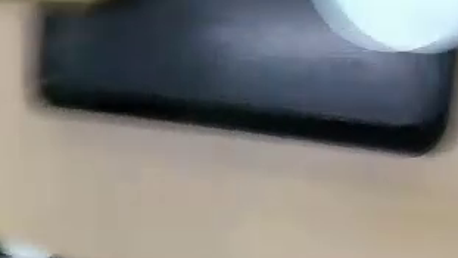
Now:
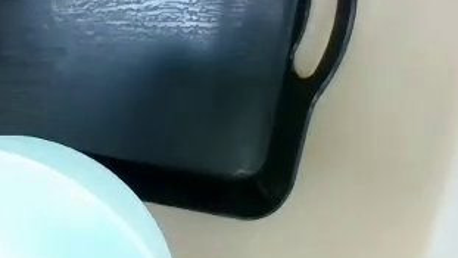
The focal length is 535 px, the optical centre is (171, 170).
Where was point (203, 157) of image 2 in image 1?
[372, 108]
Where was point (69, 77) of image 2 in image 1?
[249, 47]
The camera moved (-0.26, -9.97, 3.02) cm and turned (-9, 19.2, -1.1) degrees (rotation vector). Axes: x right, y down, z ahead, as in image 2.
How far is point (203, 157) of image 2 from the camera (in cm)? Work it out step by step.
Match in image 1: (372, 108)
Lens distortion: too large to triangulate
Estimated depth ≈ 37.8 cm
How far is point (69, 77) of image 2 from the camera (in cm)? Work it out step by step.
Match in image 1: (249, 47)
Lens distortion: small
With the camera's turn undone = (249, 47) rotated by (9, -19.2, 1.1) degrees = (70, -48)
Shift in y = -48 − 77 = -125 px
Pixels from centre = -48 − 170 = -218 px
Depth = (focal length × move down − pixels from centre × move ahead) / shift = (535 × (-9.97) − (-218) × 3.02) / (-125) = (-5333.95 − (-658.36)) / (-125) = -4675.59 / (-125) = 37.4 cm
